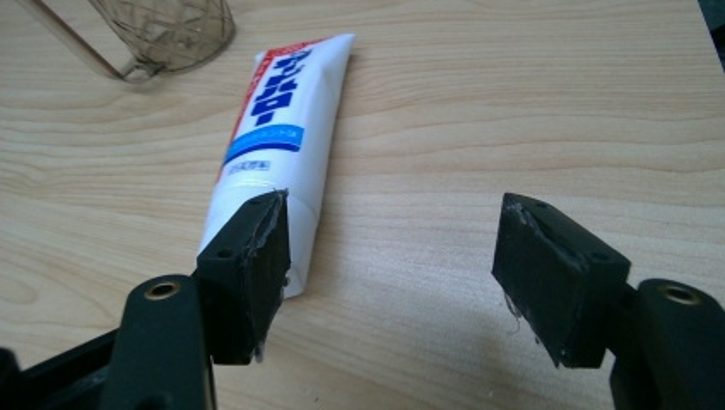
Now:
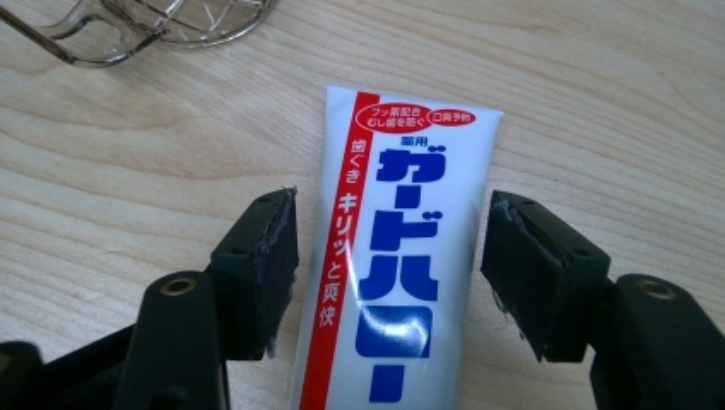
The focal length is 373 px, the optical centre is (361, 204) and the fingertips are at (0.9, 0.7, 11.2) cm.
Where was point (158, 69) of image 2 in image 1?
[170, 85]
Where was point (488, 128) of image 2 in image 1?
[340, 43]
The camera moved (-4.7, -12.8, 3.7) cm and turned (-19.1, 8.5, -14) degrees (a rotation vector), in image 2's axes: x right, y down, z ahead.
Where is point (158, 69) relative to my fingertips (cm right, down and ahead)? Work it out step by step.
In image 1: (170, 85)
Lens distortion: small
Without the rotation = (170, 85) rotated by (19.1, -8.5, 14) degrees = (104, -168)
Shift in y = -168 - 69 = -237 px
Pixels from centre = -168 - 204 = -372 px
Depth = (focal length * move down - pixels from centre * move ahead) / shift = (373 * (-12.8) - (-372) * 3.7) / (-237) = (-4774.4 - (-1376.4)) / (-237) = -3398 / (-237) = 14.3 cm
Right of the camera: about -7.9 cm
Down from the camera: about -5.3 cm
Offset = (right, down, depth) - fingertips = (-7.9, -5.3, 14.3) - (0.9, 0.7, 11.2) = (-8.8, -6.0, 3.1) cm
Between the fingers? no
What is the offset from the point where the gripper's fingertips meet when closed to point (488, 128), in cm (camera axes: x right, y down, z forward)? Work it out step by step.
In image 1: (340, 43)
Lens distortion: small
Without the rotation = (340, 43) rotated by (19.1, -8.5, 14) degrees = (340, -148)
Shift in y = -148 - 128 = -276 px
Pixels from centre = -148 - 204 = -352 px
Depth = (focal length * move down - pixels from centre * move ahead) / shift = (373 * (-12.8) - (-352) * 3.7) / (-276) = (-4774.4 - (-1302.4)) / (-276) = -3472 / (-276) = 12.6 cm
Right of the camera = (x - centre x) * depth / focal length = (488 - 361) * 12.6 / 373 = 4.3 cm
Down from the camera = (y - centre y) * depth / focal length = (128 - 204) * 12.6 / 373 = -2.6 cm
Offset = (right, down, depth) - fingertips = (4.3, -2.6, 12.6) - (0.9, 0.7, 11.2) = (3.4, -3.3, 1.4) cm
Between the fingers? no
